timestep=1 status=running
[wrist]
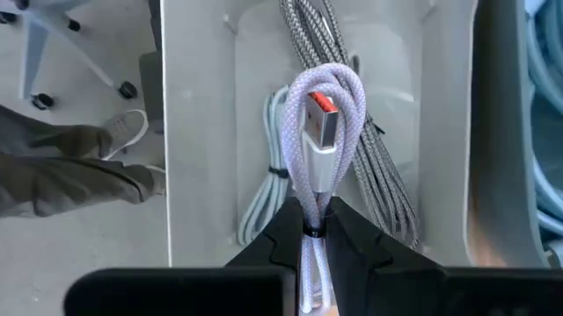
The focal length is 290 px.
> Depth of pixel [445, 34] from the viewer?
I'd say 0.153 m.
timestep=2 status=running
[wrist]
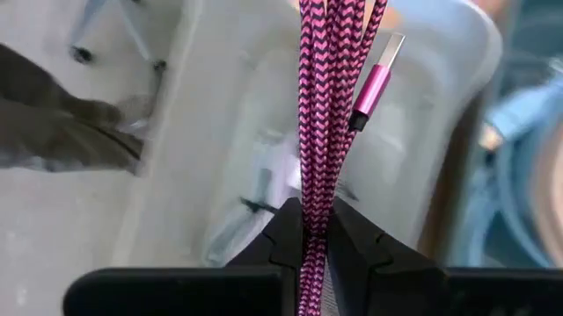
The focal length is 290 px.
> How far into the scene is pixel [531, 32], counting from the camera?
It's about 0.171 m away.
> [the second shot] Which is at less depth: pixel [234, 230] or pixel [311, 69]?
Pixel [311, 69] is nearer.
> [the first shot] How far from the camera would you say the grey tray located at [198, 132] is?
I'd say 0.154 m.
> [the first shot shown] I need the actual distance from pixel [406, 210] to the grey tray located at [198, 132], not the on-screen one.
0.131 m
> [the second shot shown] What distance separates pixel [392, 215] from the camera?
0.186 m, roughly.
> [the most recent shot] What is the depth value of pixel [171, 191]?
Approximately 0.169 m.
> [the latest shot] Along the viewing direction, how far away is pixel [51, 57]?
Estimated at 1.215 m.
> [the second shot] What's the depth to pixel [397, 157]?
About 0.189 m.
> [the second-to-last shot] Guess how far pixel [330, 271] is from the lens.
Close to 0.088 m.
